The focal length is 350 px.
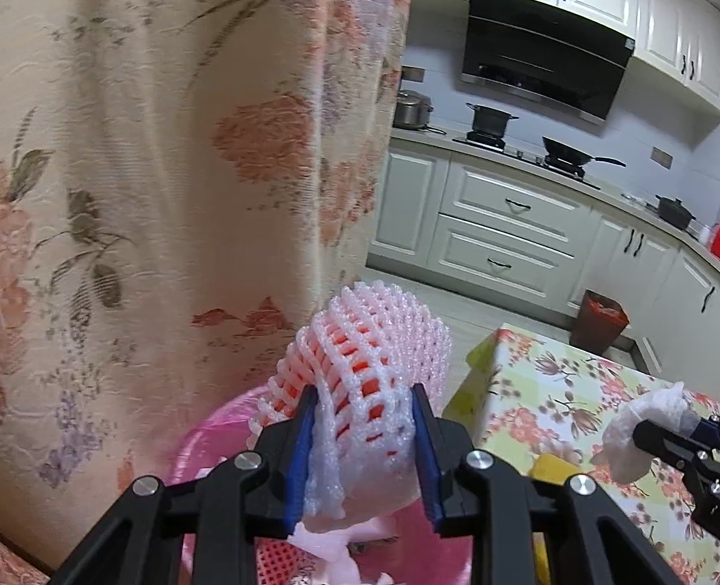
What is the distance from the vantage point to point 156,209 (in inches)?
7.18

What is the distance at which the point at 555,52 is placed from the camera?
130.7 centimetres

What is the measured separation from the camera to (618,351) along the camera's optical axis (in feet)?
5.163

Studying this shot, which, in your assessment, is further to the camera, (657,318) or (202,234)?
(657,318)

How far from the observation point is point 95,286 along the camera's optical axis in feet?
0.497

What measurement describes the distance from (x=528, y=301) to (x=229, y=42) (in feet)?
5.977

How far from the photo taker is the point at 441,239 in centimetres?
173.5

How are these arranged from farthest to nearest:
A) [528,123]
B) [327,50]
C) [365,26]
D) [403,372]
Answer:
1. [528,123]
2. [365,26]
3. [327,50]
4. [403,372]

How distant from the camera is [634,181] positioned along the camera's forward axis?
1.597 m

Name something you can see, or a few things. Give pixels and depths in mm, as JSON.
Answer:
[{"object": "pink bin", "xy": [208, 436], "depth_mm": 242}]

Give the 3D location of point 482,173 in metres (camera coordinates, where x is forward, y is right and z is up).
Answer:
(1.510, 0.578, 0.571)

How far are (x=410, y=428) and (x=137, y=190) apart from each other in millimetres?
186

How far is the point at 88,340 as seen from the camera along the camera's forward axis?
0.150 metres

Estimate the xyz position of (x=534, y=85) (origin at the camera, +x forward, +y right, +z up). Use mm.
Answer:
(1544, 985, 1195)

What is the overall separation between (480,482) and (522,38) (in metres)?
2.070

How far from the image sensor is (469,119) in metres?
1.857

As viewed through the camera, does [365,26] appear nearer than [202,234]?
No

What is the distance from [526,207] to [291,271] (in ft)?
5.024
